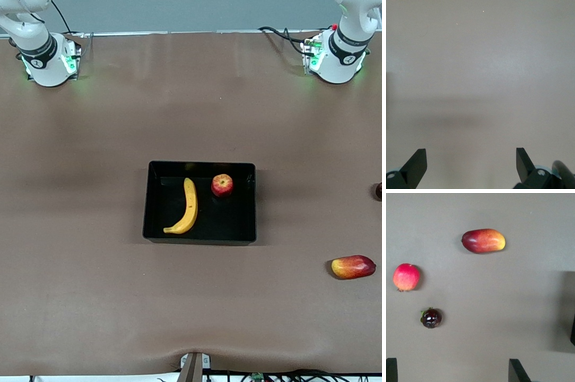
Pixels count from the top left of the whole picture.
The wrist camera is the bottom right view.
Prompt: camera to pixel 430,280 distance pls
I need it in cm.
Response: Somewhere near 58.4 cm.

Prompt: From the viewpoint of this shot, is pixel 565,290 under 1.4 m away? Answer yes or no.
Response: Yes.

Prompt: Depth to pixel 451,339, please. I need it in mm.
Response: 600 mm or so.

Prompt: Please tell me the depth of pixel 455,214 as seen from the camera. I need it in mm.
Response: Close to 570 mm.

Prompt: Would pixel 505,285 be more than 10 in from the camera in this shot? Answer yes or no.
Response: Yes.

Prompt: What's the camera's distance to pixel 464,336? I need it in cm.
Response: Close to 59.9 cm.

